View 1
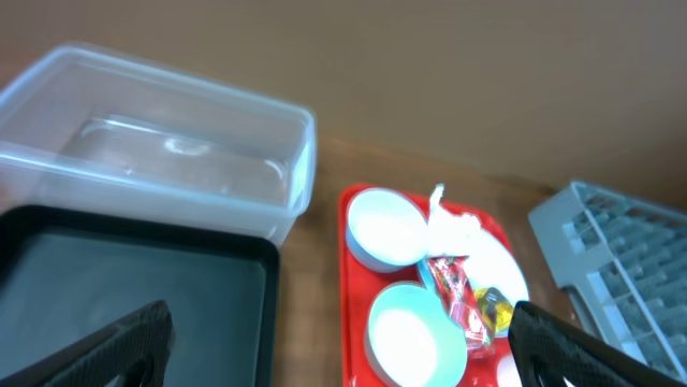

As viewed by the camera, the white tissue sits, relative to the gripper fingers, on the right.
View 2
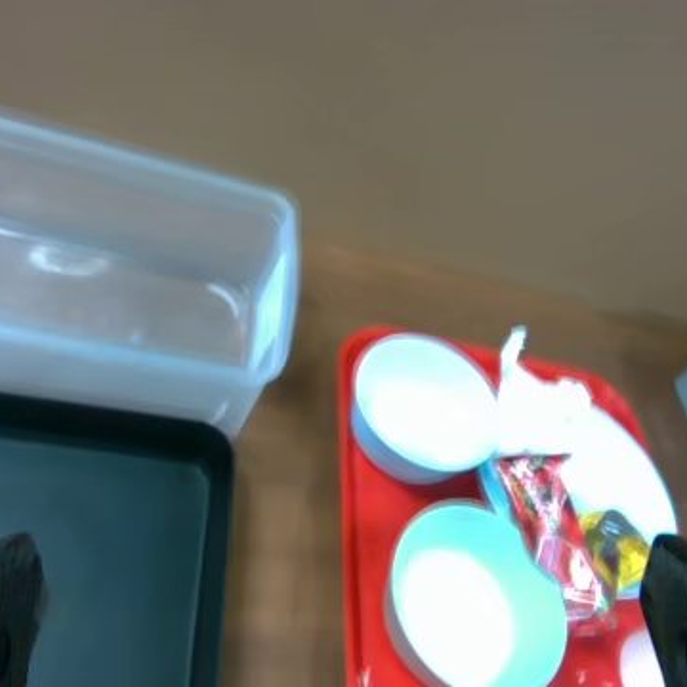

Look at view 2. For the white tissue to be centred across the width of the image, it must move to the left.
